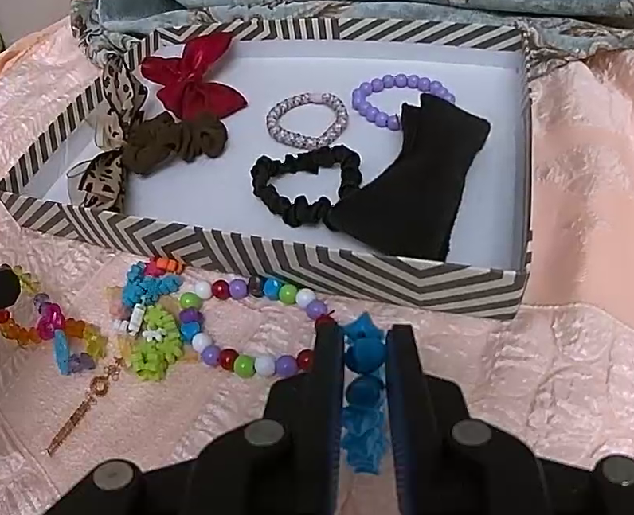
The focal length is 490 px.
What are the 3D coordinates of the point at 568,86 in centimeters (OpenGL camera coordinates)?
(17.5, 11.7, -29.3)

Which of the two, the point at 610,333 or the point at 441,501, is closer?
the point at 441,501

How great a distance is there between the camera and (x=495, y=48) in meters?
0.32

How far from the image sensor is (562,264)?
21.1 cm

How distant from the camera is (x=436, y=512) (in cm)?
6.7

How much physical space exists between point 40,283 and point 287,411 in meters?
0.24

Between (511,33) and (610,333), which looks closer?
(610,333)

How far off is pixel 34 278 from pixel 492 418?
266 millimetres

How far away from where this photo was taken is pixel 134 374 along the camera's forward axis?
21.7 cm

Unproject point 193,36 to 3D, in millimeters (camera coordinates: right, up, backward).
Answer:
(-116, 198, -403)

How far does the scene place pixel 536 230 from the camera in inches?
9.21

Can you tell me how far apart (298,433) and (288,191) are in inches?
8.33

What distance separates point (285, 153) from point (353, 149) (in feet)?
0.14

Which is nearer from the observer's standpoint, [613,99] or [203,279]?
[203,279]

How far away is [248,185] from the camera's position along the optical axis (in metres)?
0.29

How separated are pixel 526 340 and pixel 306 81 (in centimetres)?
25.9

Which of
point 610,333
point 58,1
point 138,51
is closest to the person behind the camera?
point 610,333

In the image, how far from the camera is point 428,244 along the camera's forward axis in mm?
211

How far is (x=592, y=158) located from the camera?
9.45 inches

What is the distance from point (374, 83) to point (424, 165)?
136 mm

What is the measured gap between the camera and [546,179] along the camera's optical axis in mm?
254

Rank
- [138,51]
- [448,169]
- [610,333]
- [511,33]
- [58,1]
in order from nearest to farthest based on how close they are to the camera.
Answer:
[610,333] < [448,169] < [511,33] < [138,51] < [58,1]

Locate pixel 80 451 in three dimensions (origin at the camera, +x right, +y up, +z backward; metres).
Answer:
(-0.107, -0.089, -0.189)
